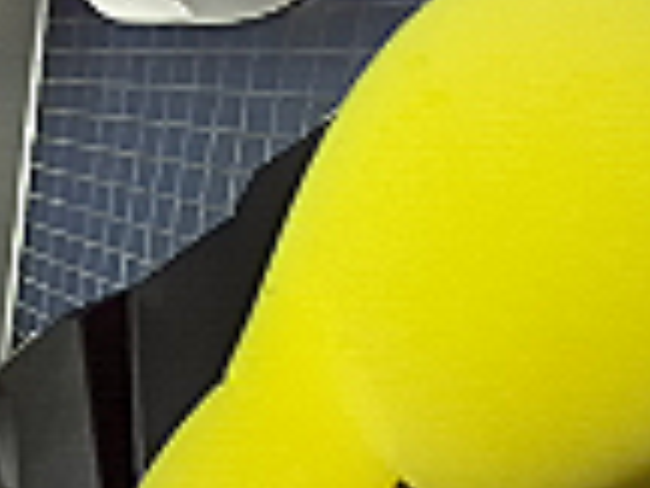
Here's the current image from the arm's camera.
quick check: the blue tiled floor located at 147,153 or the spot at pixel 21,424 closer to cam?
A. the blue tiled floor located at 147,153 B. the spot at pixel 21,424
B.
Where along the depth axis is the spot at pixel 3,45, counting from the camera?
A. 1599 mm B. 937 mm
B.
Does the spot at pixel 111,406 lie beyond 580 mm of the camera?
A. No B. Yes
A.
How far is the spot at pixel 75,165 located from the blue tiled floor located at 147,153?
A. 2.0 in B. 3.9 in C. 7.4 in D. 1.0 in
C.
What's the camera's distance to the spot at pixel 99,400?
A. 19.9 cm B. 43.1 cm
B.
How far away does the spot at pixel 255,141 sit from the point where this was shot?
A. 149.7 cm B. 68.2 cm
B.
